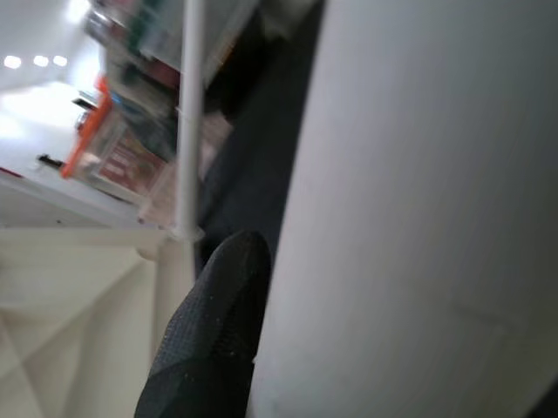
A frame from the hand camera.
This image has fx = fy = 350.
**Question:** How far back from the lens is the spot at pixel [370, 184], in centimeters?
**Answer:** around 8.2 cm

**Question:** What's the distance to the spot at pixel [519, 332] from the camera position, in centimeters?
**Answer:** around 6.0 cm

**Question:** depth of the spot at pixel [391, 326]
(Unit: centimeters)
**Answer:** around 6.4 cm

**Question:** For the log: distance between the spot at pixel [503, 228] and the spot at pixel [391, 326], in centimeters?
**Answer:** around 2.8 cm

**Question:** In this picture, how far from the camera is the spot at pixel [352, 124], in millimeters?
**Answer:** around 86 mm

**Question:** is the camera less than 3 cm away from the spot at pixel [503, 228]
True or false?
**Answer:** false

